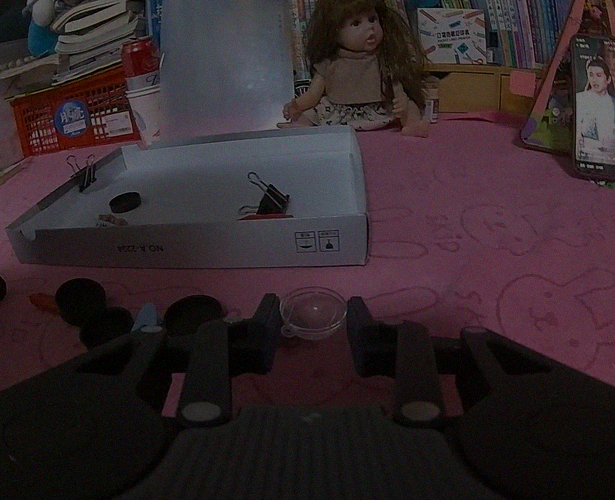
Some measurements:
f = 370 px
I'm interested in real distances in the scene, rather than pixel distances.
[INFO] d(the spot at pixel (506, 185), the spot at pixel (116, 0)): 68.9 centimetres
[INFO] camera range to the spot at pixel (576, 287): 19.2 centimetres
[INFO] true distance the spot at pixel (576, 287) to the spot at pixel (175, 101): 59.3 centimetres
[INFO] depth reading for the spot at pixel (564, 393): 5.5 centimetres
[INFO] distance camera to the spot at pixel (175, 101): 55.5 centimetres
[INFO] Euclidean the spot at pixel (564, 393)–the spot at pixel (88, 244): 28.5 centimetres
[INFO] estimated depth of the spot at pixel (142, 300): 22.4 centimetres
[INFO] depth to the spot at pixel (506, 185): 32.9 centimetres
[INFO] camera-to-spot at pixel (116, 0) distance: 50.2 centimetres
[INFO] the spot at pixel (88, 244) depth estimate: 24.5 centimetres
